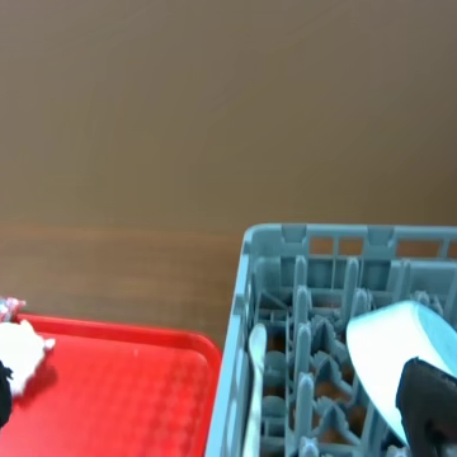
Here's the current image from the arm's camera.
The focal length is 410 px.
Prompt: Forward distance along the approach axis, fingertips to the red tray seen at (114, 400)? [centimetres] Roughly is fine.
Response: 22 centimetres

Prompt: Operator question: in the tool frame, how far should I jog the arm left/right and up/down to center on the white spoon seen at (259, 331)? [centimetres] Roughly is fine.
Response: 5 centimetres to the right, then 20 centimetres down

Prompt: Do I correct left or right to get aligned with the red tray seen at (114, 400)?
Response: left

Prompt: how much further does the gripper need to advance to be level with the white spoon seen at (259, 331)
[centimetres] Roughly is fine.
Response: 26 centimetres

